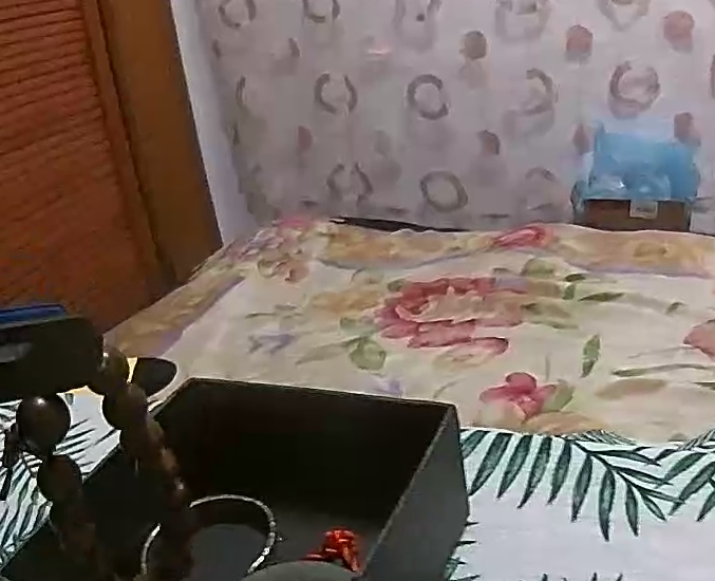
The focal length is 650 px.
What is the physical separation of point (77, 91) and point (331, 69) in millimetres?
1059

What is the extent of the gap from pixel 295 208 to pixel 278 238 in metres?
0.905

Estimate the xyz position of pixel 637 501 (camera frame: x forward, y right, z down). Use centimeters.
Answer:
(24.0, 11.5, 8.3)

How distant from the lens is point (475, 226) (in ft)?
7.028

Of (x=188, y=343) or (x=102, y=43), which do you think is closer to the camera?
(x=188, y=343)

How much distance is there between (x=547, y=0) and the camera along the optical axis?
1768 mm

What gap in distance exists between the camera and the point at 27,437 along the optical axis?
0.510 feet

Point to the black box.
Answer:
(405, 458)

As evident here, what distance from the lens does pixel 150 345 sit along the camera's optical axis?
1.066 m

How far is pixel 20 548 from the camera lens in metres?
0.199

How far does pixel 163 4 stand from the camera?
2.146 metres

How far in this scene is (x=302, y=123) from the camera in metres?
2.229

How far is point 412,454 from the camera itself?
236 millimetres

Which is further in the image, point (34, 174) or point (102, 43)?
point (102, 43)

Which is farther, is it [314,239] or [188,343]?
[314,239]

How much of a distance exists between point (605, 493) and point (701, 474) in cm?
4.5

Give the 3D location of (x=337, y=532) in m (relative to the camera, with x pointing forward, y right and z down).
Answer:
(0.244, -0.009, 0.095)

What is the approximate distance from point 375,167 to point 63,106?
1.192 meters
